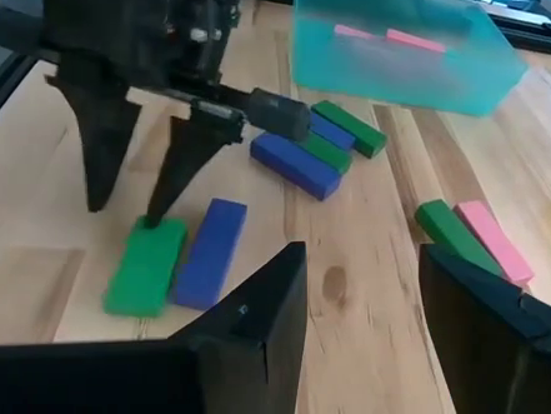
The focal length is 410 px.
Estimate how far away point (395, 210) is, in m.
0.332
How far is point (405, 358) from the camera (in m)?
0.244
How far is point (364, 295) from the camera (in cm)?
26.9
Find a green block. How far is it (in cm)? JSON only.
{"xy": [148, 264], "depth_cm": 23.3}
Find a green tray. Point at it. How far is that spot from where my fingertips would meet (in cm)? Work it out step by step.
Where the fingertips would meet: pixel (374, 258), depth ≈ 10.9 cm
Green tray: pixel (402, 56), depth ≈ 40.5 cm
Forward = object depth - fingertip depth = 40.5 - 10.9 = 29.6 cm
Right of the fingertips ≈ 5.7 cm
Down from the fingertips ≈ -15.0 cm
Straight-line distance = √(forward² + right² + down²) = √(29.6² + 5.7² + (-15.0)²) = 33.7 cm
